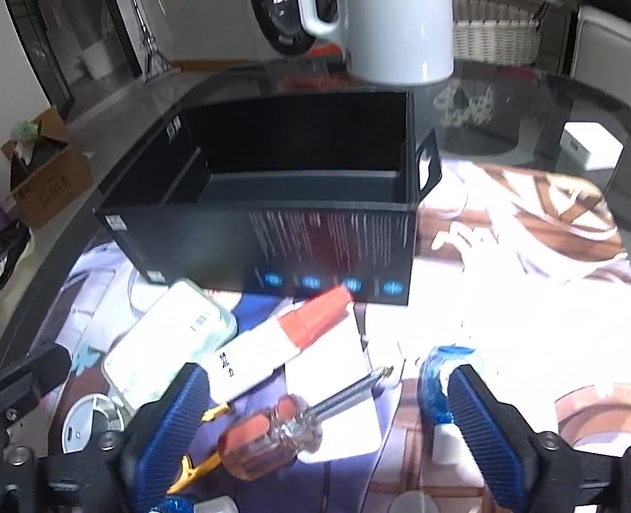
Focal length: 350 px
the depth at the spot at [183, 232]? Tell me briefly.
17.2 cm from the camera.
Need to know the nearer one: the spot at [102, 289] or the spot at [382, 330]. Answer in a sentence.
The closer one is the spot at [382, 330].
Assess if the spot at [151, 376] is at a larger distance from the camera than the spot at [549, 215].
No
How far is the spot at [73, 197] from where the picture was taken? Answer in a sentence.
The camera is 123.7 cm from the spot at [73, 197].
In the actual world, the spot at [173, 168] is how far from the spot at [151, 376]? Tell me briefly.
Approximately 15.4 cm.
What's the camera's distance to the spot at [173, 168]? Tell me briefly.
About 24.5 cm.
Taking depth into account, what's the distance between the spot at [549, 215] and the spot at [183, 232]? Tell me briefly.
About 24.3 cm, straight-line.
